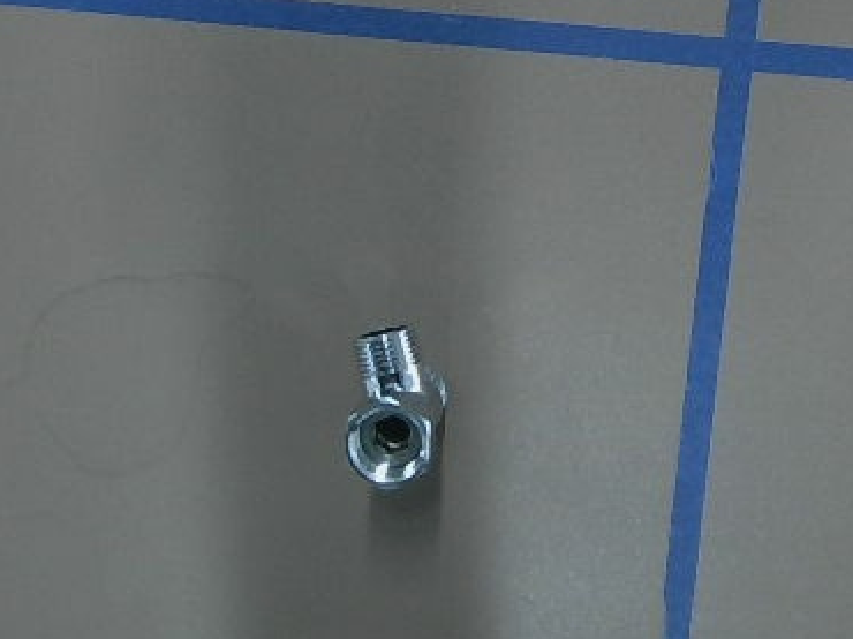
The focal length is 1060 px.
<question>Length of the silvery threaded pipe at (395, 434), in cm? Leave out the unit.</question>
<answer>4.8</answer>
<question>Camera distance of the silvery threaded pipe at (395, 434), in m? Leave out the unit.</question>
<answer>0.318</answer>
